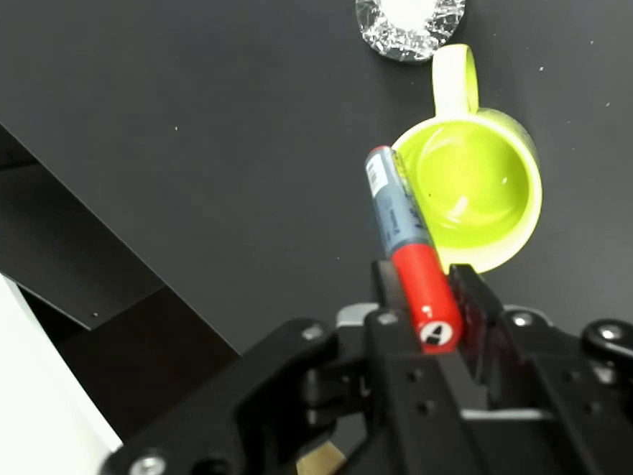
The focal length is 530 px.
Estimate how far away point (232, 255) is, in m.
0.462
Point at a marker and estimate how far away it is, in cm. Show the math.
Position in the image: (410, 253)
Endpoints: (389, 258), (432, 241)
Span in pixels = √((432 - 389)² + (258 - 241)²) = 46 px
True span ≈ 1.5 cm
Distance = focal length · true span / span in pixels = 530 · 1.5 / 46 = 17.3 cm
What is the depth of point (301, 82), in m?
0.396
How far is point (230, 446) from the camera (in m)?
0.088
